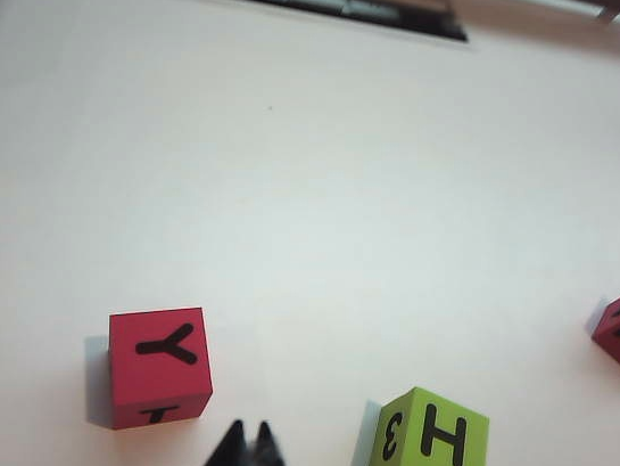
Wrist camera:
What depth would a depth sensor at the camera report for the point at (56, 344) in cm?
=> 30.9 cm.
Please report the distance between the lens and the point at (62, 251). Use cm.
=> 34.3 cm.
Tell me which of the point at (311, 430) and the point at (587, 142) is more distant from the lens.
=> The point at (587, 142).
